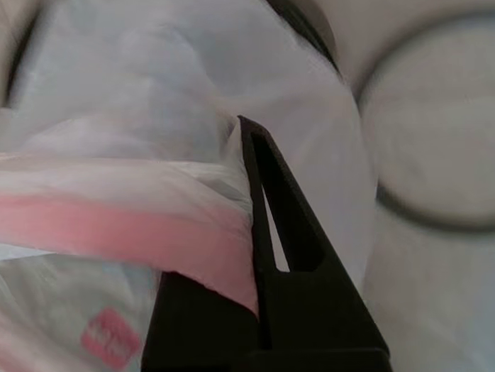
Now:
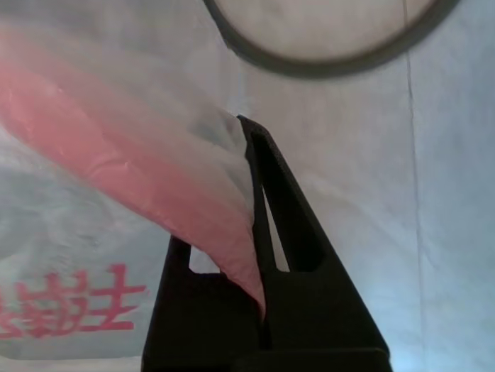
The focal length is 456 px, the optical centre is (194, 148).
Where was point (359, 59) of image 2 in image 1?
[488, 225]
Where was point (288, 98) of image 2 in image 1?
[417, 245]
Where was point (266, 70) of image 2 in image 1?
[399, 219]
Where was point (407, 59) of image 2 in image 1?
out of view
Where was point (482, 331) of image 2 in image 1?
out of view
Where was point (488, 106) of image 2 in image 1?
out of view
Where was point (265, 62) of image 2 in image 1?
[400, 212]
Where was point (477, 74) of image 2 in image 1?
out of view
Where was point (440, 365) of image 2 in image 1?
out of view
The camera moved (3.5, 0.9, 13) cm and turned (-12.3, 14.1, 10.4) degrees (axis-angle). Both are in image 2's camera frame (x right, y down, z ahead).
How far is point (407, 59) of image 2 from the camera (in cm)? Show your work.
Same point in image 1: out of view, so can't triangulate
Depth ~ 46.0 cm
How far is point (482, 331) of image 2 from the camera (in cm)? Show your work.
Same point in image 1: out of view, so can't triangulate
Depth ~ 71.9 cm
